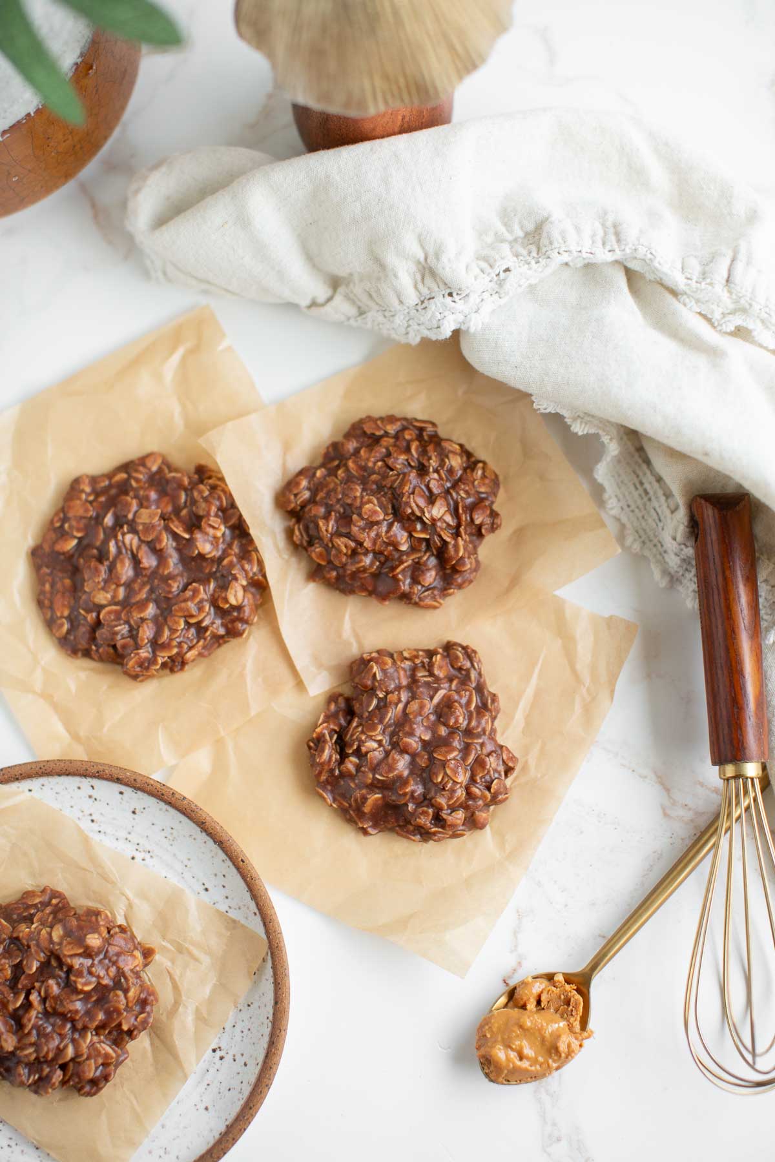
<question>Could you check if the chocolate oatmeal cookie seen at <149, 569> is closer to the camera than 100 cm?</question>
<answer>yes</answer>
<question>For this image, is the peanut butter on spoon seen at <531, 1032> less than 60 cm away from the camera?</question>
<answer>yes</answer>
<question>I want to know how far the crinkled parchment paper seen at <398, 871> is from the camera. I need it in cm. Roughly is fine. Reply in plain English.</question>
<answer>The crinkled parchment paper seen at <398, 871> is at a depth of 45 cm.</answer>
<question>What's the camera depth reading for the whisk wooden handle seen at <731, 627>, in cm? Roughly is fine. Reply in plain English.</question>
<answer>From the viewpoint of this photo, the whisk wooden handle seen at <731, 627> is 42 cm away.</answer>
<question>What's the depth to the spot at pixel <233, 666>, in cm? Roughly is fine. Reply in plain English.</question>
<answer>In this image, the depth of the spot at pixel <233, 666> is roughly 45 cm.</answer>
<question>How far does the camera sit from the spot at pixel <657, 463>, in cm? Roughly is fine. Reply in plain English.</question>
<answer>The camera sees the spot at pixel <657, 463> at a depth of 44 cm.</answer>
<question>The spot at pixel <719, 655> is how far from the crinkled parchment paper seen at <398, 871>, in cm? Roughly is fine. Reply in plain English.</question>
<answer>The distance separating the crinkled parchment paper seen at <398, 871> and the spot at pixel <719, 655> is roughly 13 cm.</answer>
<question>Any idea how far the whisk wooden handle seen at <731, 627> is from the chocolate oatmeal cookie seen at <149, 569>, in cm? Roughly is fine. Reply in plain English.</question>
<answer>distance from the whisk wooden handle seen at <731, 627> to the chocolate oatmeal cookie seen at <149, 569> is roughly 19 cm</answer>
